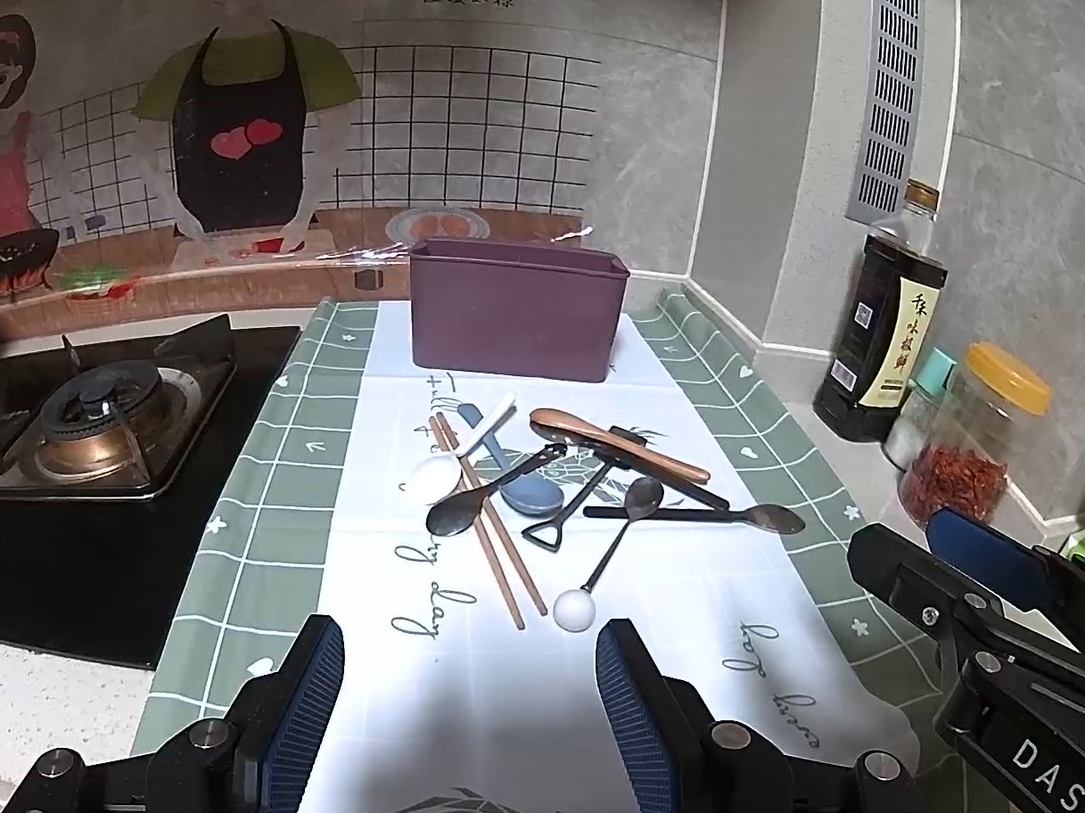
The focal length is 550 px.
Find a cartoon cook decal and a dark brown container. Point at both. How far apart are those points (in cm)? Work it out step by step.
Cartoon cook decal: at (234, 95), depth ≈ 45.6 cm
Dark brown container: at (502, 308), depth ≈ 45.4 cm
Difference in the image plane ≈ 40.3 cm
Depth difference = 45.6 − 45.4 = 0.2 cm
Straight-line distance = √(difference in the image plane² + depth difference²) = √(40.3² + 0.2²) = 40.3 cm
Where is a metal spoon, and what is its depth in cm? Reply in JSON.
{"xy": [571, 611], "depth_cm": 27.9}
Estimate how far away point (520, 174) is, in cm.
54.4
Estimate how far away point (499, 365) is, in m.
0.488
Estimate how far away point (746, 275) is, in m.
0.492
